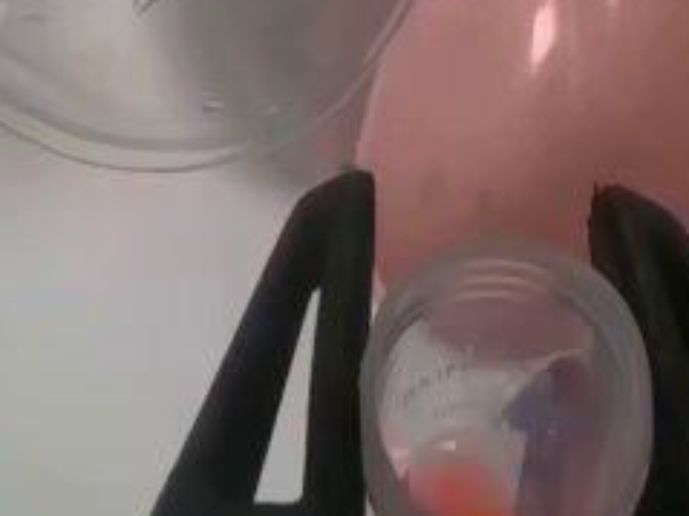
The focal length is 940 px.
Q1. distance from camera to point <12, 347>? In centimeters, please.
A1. 26.5

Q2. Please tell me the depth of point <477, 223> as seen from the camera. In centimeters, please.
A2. 29.6

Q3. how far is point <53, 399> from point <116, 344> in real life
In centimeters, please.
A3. 2.4

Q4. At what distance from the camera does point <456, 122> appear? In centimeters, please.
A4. 28.9

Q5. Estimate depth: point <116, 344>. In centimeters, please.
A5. 28.2

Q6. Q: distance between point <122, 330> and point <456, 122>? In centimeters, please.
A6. 11.9

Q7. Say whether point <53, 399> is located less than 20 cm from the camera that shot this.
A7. No

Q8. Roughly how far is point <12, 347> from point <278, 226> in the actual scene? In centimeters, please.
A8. 8.3

